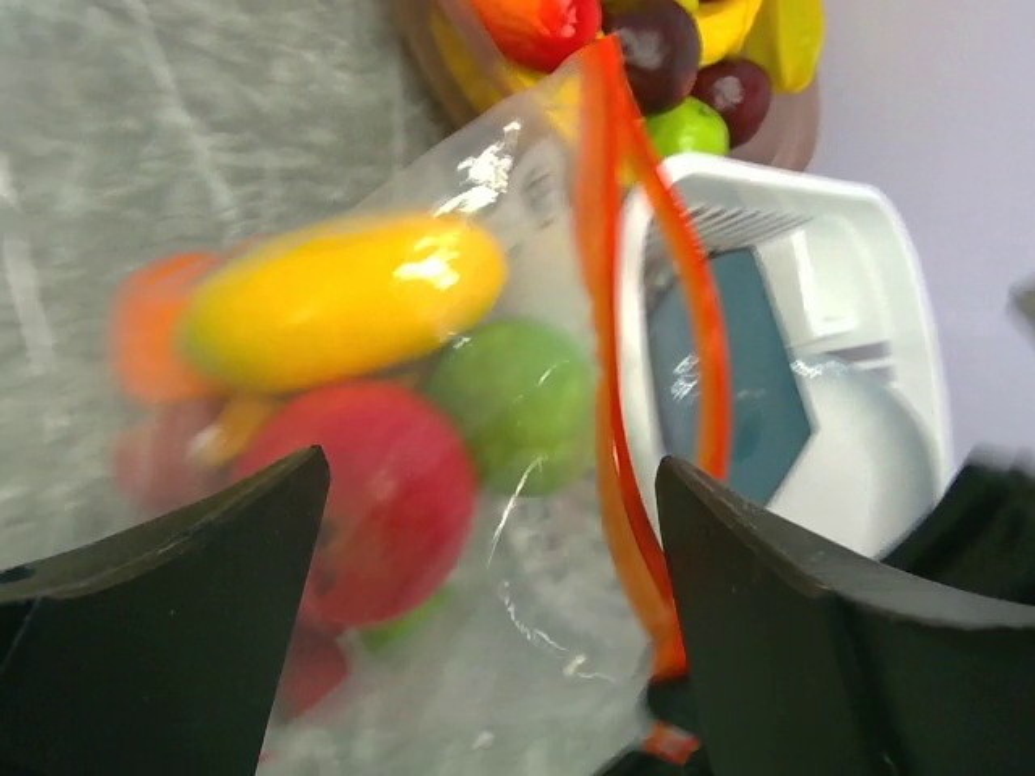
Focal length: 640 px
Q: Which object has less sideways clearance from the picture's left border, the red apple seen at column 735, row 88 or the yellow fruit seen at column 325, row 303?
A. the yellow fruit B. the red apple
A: A.
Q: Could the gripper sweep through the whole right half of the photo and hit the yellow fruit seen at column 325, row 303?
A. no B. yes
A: A.
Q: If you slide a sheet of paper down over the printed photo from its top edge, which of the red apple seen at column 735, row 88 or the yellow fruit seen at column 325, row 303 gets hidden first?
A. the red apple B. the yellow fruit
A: A.
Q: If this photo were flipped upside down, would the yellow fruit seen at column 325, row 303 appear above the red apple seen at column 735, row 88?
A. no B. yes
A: B.
